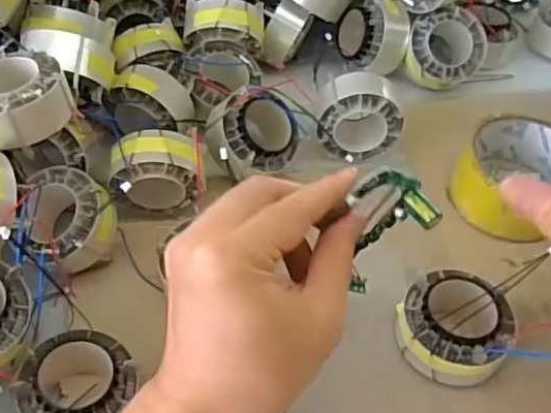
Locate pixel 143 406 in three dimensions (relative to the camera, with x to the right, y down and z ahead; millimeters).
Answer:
(-61, 92, 284)

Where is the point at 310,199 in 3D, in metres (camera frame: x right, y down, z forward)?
(0.016, -0.003, 0.295)

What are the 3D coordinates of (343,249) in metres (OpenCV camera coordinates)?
(0.033, 0.021, 0.305)

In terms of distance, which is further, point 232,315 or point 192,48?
point 192,48

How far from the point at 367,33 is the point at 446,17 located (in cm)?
7.1

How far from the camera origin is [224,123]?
446mm

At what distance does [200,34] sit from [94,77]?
110mm

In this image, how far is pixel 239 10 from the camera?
49.8 centimetres

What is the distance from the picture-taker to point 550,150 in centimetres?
48.1

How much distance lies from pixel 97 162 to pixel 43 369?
15.6 cm

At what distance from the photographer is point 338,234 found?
0.309m

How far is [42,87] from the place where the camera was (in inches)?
14.19

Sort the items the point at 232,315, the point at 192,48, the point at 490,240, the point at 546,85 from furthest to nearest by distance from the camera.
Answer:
the point at 546,85
the point at 192,48
the point at 490,240
the point at 232,315

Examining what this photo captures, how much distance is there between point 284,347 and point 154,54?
0.998ft

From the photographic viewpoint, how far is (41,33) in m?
0.413

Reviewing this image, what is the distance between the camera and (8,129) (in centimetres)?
35.6

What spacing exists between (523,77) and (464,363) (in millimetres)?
345

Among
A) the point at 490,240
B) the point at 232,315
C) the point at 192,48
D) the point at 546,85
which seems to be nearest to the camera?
the point at 232,315

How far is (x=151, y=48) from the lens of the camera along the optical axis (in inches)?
19.21

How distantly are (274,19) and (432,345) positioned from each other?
0.302 meters

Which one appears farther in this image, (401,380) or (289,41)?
(289,41)

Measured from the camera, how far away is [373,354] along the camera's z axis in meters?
0.396

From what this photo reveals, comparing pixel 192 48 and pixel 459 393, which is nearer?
pixel 459 393
